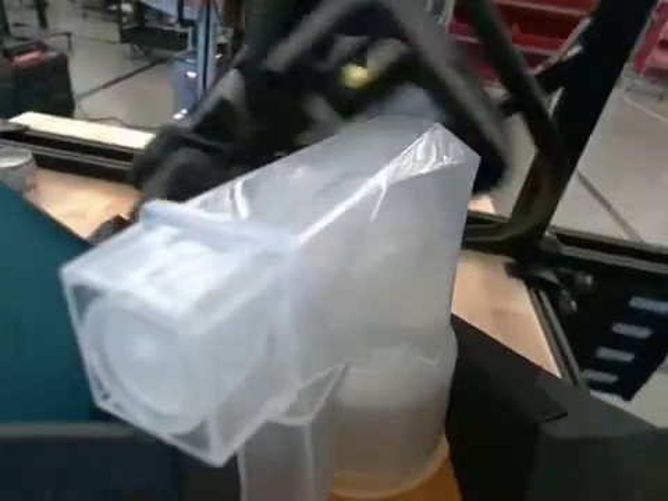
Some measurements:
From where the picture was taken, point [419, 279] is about 7.2 centimeters away.
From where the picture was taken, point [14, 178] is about 51.3 centimeters away.
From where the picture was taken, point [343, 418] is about 7.1 centimeters away.
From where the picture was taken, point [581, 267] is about 56.8 centimeters away.
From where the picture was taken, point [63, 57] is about 275.4 centimeters away.
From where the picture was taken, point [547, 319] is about 47.5 centimeters away.
